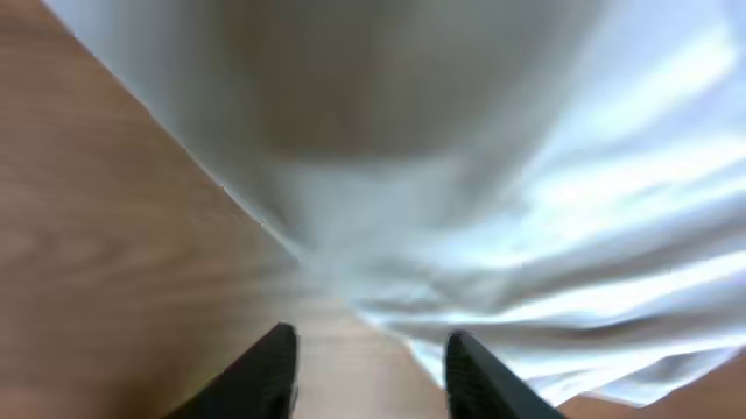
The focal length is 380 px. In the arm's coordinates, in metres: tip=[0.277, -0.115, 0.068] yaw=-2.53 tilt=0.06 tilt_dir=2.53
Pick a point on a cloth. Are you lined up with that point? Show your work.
Cloth: pixel (480, 150)
Spot straight below the gripper: (369, 201)
Offset right in the image ≈ 0.044 m
Offset up in the image ≈ 0.024 m
Image right, in the arm's axes = (cos(yaw), sin(yaw)) = (cos(-2.53), sin(-2.53)) = (-0.819, -0.574)
Image up, in the arm's axes = (-sin(yaw), cos(yaw)) = (0.574, -0.819)
Move = offset right * image right + offset up * image up = 0.044 * (-0.819, -0.574) + 0.024 * (0.574, -0.819) = (-0.022, -0.045) m
New position = tip + move = (0.277, -0.115) + (-0.022, -0.045) = (0.255, -0.160) m
Length of the move = sqrt((-0.022)^2 + (-0.045)^2) = 0.050 m
Lined up (within 0.02 m)? 0.050 >= 0.02, so no
